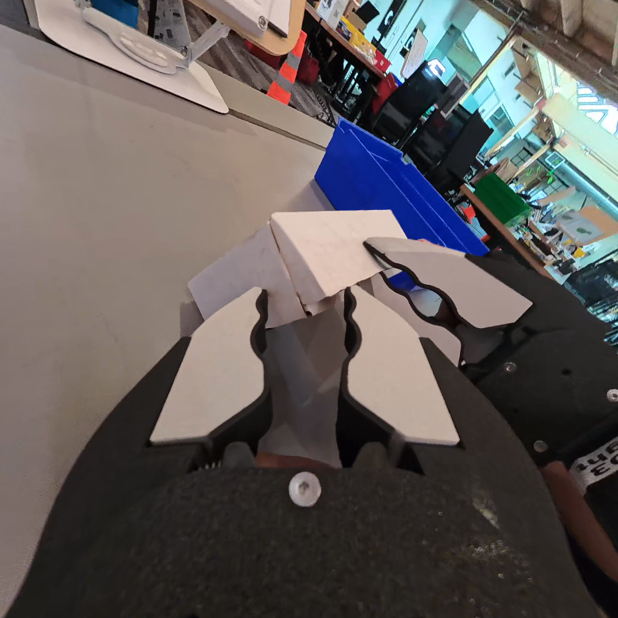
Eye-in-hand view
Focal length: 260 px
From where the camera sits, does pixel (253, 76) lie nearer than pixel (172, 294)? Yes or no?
No.
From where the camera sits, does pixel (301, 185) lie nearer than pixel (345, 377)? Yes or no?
No.
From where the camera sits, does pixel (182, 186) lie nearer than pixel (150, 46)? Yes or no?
Yes.
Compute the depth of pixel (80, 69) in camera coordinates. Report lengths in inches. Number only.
11.8
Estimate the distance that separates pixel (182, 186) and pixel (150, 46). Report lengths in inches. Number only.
12.8
